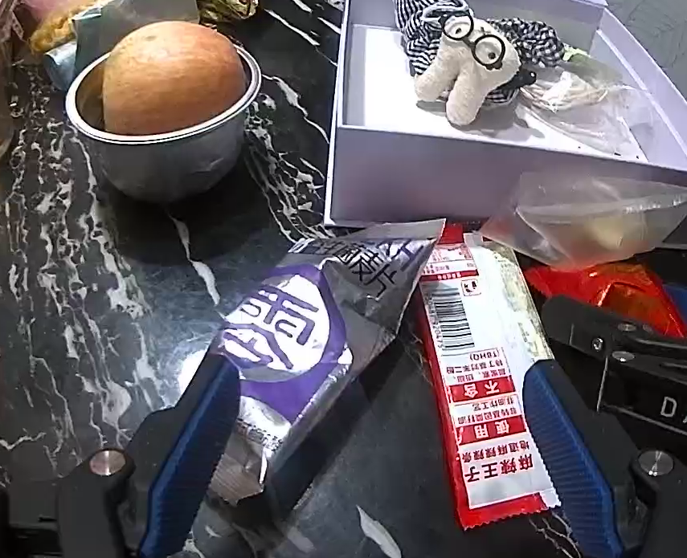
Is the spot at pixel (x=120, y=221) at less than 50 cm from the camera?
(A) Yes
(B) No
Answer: A
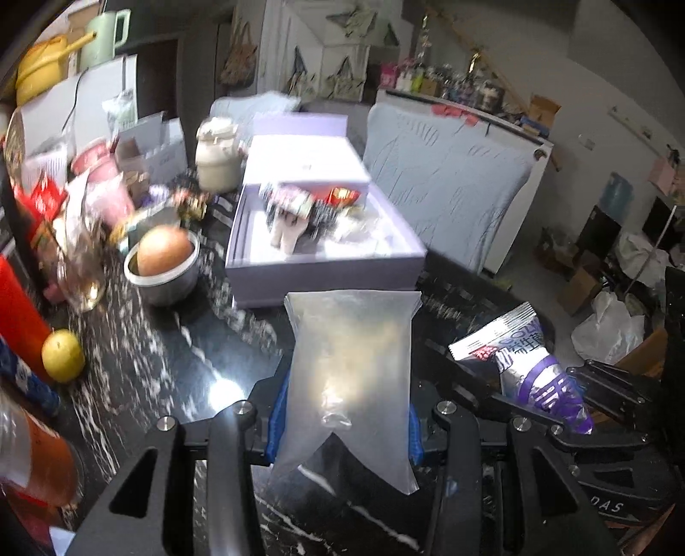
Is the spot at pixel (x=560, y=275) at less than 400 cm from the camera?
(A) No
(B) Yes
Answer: B
